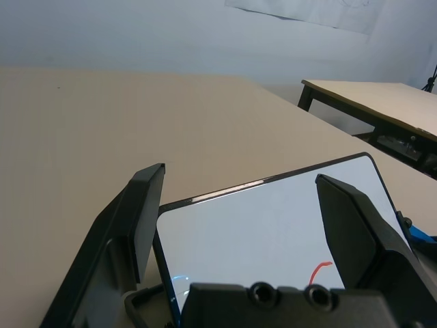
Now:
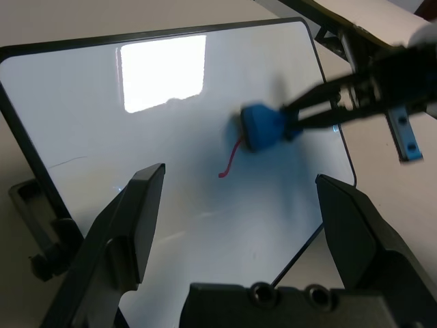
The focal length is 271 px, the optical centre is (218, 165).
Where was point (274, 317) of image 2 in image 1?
on the gripper
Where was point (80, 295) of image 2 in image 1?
on the gripper
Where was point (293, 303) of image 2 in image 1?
on the gripper
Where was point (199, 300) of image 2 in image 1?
on the gripper
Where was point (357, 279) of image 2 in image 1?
on the gripper
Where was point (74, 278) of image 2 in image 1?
on the gripper
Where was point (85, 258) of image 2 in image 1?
on the gripper
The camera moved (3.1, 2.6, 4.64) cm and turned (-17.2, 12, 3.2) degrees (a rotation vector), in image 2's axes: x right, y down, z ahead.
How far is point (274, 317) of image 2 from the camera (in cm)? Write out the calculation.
Match in image 1: it moves with the camera, so can't triangulate
Depth ≈ 5.5 cm
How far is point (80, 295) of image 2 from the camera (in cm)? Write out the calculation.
Match in image 1: it moves with the camera, so can't triangulate
Depth ≈ 6.0 cm
